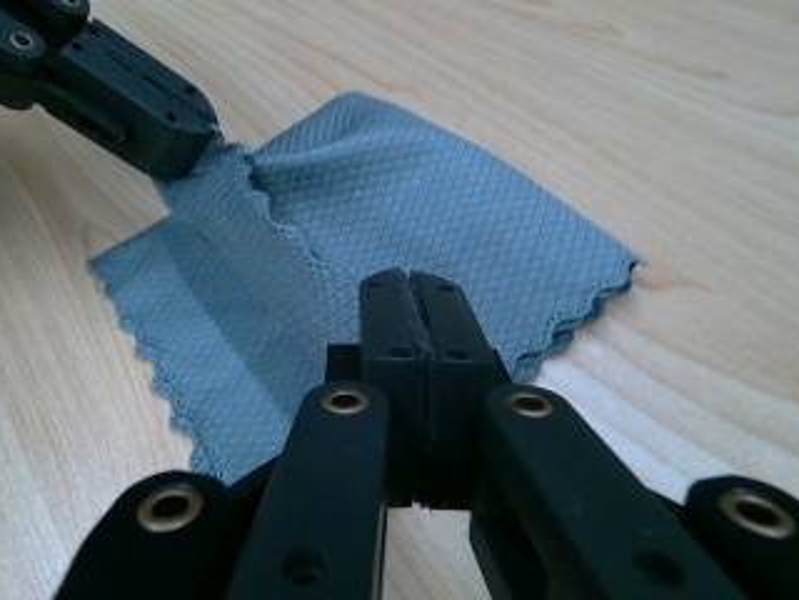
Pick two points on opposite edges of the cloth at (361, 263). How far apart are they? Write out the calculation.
Physical size ≈ 12.9 cm
Edges: (139, 345), (549, 195)
Size in the image = √((549 − 139)² + (345 − 195)²) = 437 px
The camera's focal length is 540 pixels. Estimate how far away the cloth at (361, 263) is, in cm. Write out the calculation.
Depth = focal length × physical size ÷ size in the image = 540 × 12.9 ÷ 437 = 15.9 cm
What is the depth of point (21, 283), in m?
0.18
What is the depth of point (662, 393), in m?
0.14
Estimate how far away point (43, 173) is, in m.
0.21
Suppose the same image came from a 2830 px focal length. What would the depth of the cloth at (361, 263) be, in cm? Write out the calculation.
Depth = focal length × physical size ÷ size in the image = 2830 × 12.9 ÷ 437 = 83.5 cm
